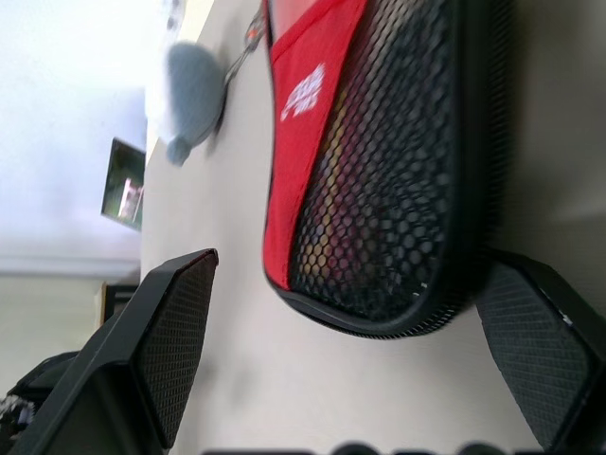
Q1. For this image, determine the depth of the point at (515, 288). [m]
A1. Around 0.078m.

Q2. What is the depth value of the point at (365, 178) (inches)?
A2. 4.4in.

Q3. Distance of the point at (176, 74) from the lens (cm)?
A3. 30.5cm.

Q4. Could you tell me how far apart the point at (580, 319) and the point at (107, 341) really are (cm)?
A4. Just about 8.1cm.

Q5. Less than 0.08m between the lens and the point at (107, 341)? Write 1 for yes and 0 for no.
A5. 1

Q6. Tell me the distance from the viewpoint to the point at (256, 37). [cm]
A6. 28.9cm or so.

